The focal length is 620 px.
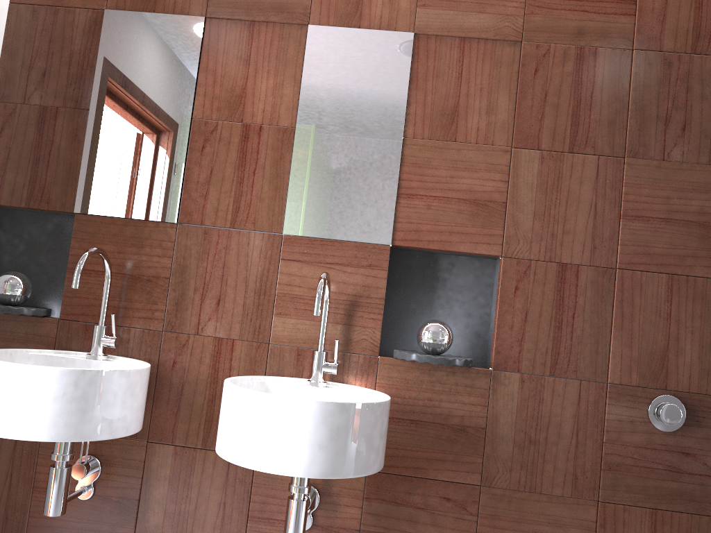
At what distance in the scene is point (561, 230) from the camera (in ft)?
5.70

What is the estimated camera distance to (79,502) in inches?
69.2

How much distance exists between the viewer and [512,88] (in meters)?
1.79

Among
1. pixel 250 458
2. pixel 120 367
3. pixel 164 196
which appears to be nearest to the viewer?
pixel 250 458

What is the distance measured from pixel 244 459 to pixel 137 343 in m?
0.62

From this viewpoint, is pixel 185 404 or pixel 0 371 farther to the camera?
pixel 185 404

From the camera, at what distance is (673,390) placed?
5.50 ft

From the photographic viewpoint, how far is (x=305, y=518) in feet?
5.08

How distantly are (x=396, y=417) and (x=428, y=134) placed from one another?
0.81 metres

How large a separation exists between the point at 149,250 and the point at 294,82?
65cm

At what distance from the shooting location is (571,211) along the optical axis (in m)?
1.74

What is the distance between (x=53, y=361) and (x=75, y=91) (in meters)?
0.81

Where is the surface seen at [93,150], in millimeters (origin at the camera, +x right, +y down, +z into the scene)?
(-787, -349, 1848)

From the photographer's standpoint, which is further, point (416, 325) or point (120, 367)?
point (416, 325)

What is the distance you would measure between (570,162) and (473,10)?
20.9 inches

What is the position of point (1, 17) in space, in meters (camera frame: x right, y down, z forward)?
(-1.09, -0.76, 1.89)

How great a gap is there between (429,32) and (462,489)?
1.31 m

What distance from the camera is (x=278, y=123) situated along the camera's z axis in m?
1.82

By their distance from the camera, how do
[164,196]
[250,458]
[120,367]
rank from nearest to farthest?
1. [250,458]
2. [120,367]
3. [164,196]

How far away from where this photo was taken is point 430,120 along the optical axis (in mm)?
1795

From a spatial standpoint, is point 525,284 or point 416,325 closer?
point 525,284

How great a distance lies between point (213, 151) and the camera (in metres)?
1.83

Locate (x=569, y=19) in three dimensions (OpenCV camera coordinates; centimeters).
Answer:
(62, -72, 179)
